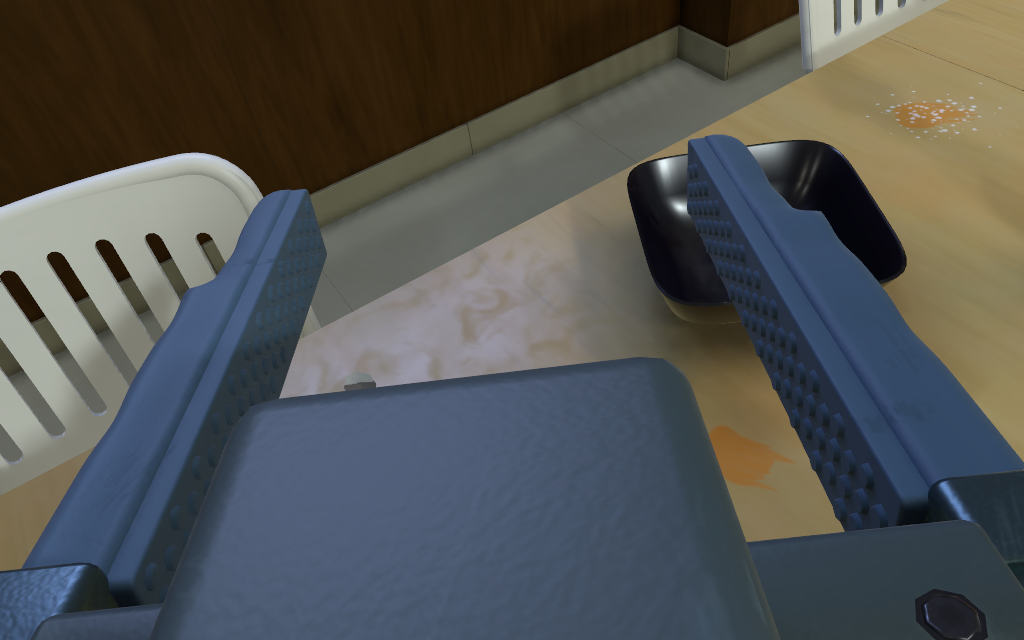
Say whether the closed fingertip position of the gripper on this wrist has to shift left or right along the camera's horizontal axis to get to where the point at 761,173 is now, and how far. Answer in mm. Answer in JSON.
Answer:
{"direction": "right", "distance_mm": 49}

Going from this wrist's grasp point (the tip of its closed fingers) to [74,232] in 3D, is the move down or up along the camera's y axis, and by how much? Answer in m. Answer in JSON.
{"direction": "up", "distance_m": 0.047}

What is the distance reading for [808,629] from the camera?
5.7cm

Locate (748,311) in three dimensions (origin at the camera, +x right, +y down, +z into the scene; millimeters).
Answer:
(40, -1, 128)

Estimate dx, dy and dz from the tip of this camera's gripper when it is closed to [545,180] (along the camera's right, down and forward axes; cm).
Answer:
(8.6, -32.2, 173.6)

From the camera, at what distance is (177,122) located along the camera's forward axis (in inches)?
60.96

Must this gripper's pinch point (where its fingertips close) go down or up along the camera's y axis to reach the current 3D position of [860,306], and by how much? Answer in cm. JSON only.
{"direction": "down", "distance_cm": 2.5}

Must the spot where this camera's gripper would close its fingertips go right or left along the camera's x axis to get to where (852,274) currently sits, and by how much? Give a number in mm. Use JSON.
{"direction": "right", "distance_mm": 52}

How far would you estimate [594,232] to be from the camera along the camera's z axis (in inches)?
23.79

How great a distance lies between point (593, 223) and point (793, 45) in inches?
74.52

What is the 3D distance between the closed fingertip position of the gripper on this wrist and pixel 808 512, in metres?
0.33

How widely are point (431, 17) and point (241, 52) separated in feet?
1.43

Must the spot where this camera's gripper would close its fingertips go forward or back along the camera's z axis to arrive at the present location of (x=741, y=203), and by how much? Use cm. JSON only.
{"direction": "back", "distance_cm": 3.3}

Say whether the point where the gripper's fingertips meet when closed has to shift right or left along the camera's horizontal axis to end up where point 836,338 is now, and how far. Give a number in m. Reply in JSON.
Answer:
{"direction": "right", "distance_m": 0.045}

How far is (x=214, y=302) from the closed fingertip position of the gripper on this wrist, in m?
0.07

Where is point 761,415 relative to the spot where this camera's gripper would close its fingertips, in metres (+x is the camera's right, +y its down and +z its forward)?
(0.156, 0.085, 0.302)

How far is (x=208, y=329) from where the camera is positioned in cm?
12.0

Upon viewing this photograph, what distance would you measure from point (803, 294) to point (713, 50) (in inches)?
85.75

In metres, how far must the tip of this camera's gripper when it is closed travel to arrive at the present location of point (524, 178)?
1.78

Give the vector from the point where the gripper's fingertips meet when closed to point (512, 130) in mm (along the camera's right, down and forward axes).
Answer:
(4, -482, 1874)
